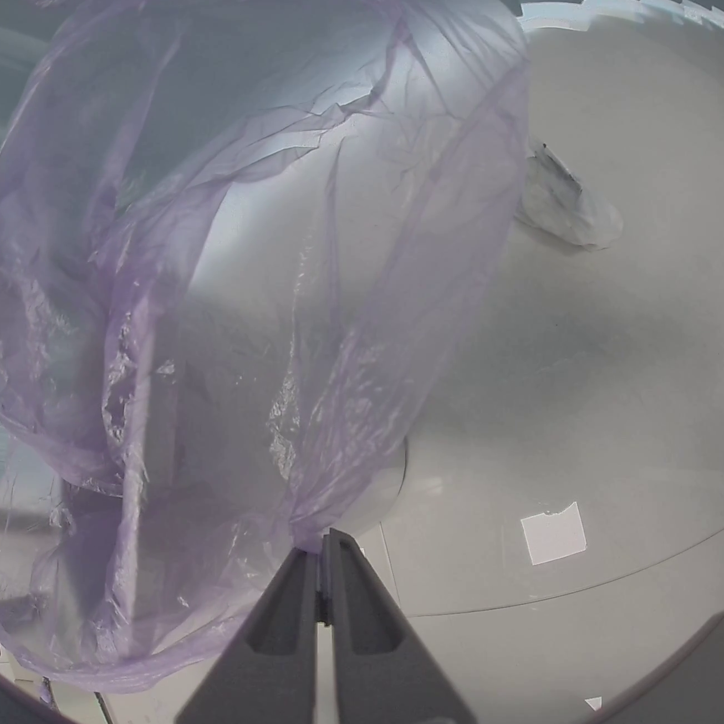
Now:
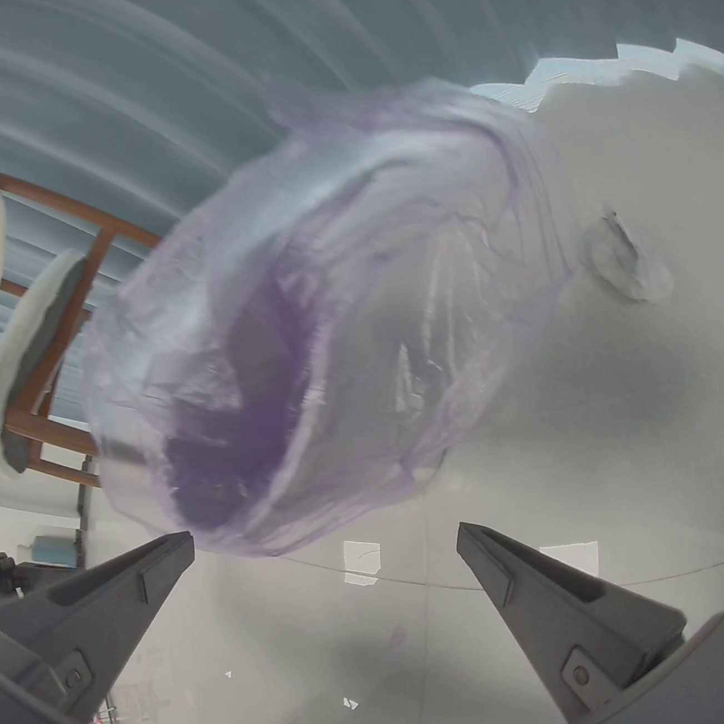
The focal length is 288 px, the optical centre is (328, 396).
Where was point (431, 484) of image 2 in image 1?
[386, 500]
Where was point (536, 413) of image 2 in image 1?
[492, 396]
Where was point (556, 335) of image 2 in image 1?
[499, 302]
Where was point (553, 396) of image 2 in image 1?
[508, 373]
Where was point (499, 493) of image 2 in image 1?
[467, 497]
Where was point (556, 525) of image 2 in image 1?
[540, 523]
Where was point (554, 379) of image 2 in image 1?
[506, 353]
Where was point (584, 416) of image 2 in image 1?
[549, 389]
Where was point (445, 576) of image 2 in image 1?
[422, 603]
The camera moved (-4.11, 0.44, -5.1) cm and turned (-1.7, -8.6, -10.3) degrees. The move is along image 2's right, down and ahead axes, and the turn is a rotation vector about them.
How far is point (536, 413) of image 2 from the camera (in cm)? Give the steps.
Match in image 1: (492, 396)
Lens distortion: too large to triangulate
Estimated depth ≈ 26.3 cm
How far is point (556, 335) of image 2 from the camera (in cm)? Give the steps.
Match in image 1: (499, 302)
Lens distortion: too large to triangulate
Estimated depth ≈ 26.3 cm
